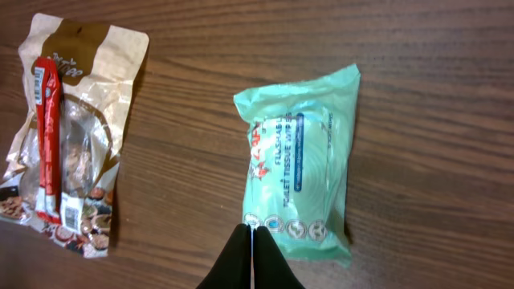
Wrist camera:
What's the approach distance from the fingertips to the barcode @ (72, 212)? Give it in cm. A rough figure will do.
That'd be 12 cm.
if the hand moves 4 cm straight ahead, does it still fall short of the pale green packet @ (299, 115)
Yes
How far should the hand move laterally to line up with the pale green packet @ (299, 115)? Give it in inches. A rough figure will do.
Just about 1 in to the right.
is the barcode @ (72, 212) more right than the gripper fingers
No
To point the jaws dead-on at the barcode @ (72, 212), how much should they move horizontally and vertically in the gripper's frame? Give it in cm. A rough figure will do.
Move 17 cm to the left and 9 cm down.
